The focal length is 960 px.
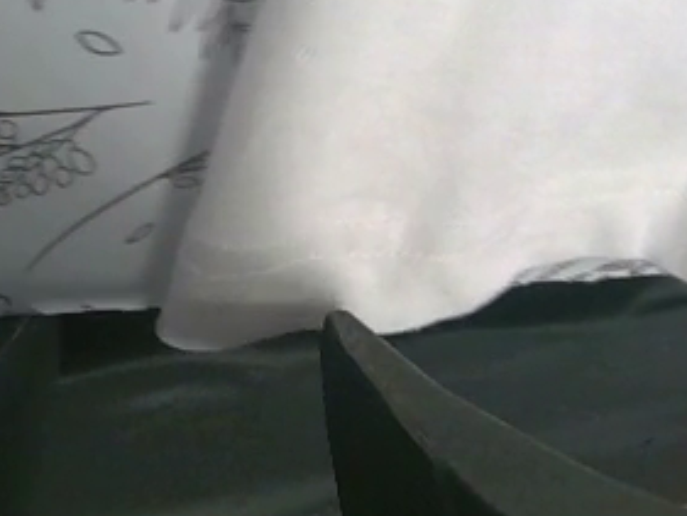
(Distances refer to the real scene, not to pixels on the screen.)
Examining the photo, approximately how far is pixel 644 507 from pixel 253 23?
0.068 meters

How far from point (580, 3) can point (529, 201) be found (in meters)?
0.036

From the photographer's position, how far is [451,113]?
0.134m

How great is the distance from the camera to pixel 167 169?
4.94 inches

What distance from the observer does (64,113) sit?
0.110 metres

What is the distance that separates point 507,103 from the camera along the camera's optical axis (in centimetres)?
13.8

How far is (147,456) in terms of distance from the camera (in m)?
0.180

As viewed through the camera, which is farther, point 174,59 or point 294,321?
point 294,321

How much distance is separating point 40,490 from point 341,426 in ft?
0.242

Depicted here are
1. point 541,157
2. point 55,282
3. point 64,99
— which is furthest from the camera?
point 541,157

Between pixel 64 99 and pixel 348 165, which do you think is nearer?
pixel 64 99

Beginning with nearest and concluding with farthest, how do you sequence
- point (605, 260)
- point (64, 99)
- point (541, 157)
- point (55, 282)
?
point (64, 99), point (55, 282), point (541, 157), point (605, 260)

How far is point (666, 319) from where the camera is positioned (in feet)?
0.839

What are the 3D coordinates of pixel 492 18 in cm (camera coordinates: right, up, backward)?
(1.9, 3.1, -12.6)

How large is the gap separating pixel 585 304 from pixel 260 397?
0.082 meters

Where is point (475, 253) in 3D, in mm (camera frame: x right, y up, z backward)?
(20, 1, -157)

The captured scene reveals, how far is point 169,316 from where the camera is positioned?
0.143 metres

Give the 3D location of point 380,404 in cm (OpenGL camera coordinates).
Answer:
(0.3, -1.5, -10.2)

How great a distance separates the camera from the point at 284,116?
4.79 inches

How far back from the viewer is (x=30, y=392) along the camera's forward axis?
0.413 feet

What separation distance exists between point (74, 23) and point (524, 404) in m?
0.177

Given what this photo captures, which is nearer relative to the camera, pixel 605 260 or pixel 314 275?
pixel 314 275

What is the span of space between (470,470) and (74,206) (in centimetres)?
6.3
